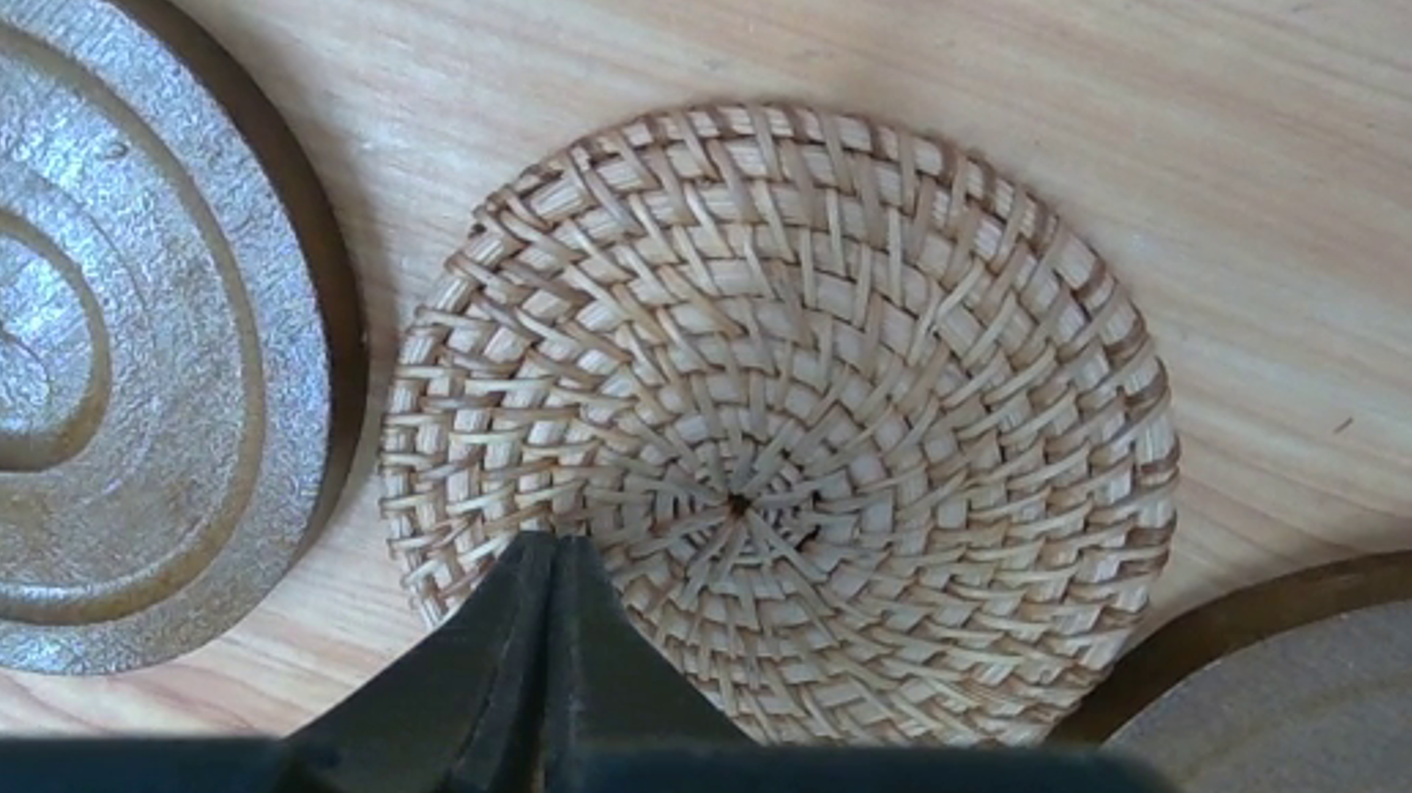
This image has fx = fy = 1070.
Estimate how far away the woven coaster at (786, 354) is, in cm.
13.9
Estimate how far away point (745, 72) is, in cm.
12.9
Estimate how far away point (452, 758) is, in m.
0.074
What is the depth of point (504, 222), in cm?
13.8
